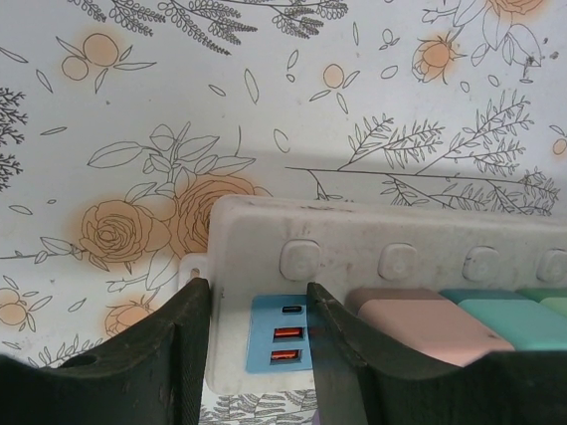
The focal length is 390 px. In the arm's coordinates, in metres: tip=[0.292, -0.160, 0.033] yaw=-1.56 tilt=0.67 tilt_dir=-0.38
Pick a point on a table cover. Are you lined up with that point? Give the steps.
Table cover: pixel (90, 119)
Going straight down, the gripper lands at: (257, 288)
Gap right in the image ≈ -0.056 m
Gap up in the image ≈ 0.064 m
Image right, in the arm's axes = (cos(yaw), sin(yaw)) = (cos(-1.56), sin(-1.56)) = (0.011, -1.000)
Image up, in the arm's axes = (-sin(yaw), cos(yaw)) = (1.000, 0.011)
Move = gap right · image right + gap up · image up = -0.056 · (0.011, -1.000) + 0.064 · (1.000, 0.011) = (0.063, 0.057) m
Target = tip + move = (0.292, -0.160) + (0.063, 0.057) = (0.355, -0.103) m
Distance to move = √(0.063² + 0.057²) = 0.085 m
Lined up (within 0.02 m)? 0.085 ≥ 0.02, so no
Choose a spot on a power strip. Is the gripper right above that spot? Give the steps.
Power strip: pixel (407, 234)
Going straight down, the gripper lands at: (257, 288)
Gap right in the image ≈ 0.060 m
Gap up in the image ≈ 0.018 m
Image right, in the arm's axes = (cos(yaw), sin(yaw)) = (cos(-1.56), sin(-1.56)) = (0.011, -1.000)
Image up, in the arm's axes = (-sin(yaw), cos(yaw)) = (1.000, 0.011)
Move = gap right · image right + gap up · image up = 0.060 · (0.011, -1.000) + 0.018 · (1.000, 0.011) = (0.019, -0.060) m
Target = tip + move = (0.292, -0.160) + (0.019, -0.060) = (0.311, -0.220) m
Distance to move = √(0.019² + (-0.060)²) = 0.063 m
Lined up (within 0.02 m)? 0.063 ≥ 0.02, so no
